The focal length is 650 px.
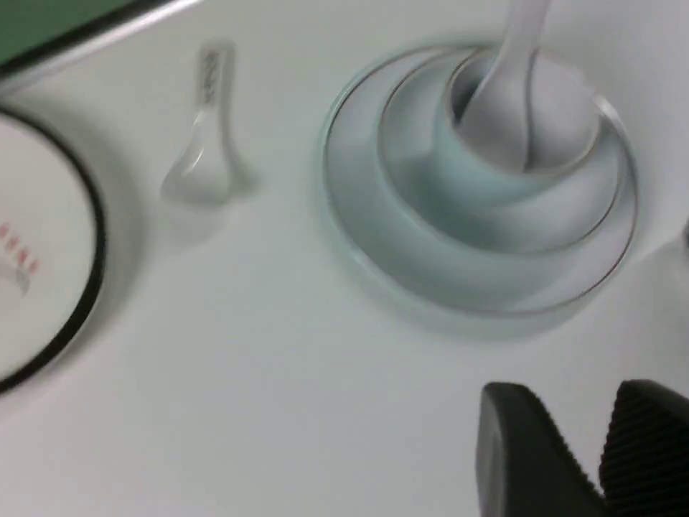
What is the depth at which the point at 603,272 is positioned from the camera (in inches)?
14.12

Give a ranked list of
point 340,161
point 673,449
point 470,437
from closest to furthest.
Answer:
point 673,449, point 470,437, point 340,161

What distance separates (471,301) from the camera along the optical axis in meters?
0.35

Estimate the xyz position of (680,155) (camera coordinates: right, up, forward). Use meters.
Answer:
(0.202, 0.062, 0.401)

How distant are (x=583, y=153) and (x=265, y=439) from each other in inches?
8.11

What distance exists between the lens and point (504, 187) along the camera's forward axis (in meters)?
0.30

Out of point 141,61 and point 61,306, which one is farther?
point 141,61

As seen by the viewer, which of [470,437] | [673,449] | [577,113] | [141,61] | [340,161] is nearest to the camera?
[673,449]

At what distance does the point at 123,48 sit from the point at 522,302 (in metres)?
0.28

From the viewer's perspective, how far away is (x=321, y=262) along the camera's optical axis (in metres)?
0.36

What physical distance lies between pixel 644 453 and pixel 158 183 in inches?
12.40

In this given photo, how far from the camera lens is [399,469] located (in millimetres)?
332

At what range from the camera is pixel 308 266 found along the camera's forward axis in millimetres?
359

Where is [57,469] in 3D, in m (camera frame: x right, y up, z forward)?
(-0.143, -0.105, 0.319)

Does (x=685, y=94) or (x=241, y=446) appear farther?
(x=685, y=94)

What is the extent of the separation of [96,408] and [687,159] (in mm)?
368

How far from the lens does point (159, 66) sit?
39.1 cm

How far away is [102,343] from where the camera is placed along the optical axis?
338 mm

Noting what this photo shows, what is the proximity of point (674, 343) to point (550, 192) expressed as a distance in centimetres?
10.8

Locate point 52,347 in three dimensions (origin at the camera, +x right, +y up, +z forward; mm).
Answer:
(-143, -43, 313)

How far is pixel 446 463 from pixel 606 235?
0.502 feet

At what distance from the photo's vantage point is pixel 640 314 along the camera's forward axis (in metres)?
0.37
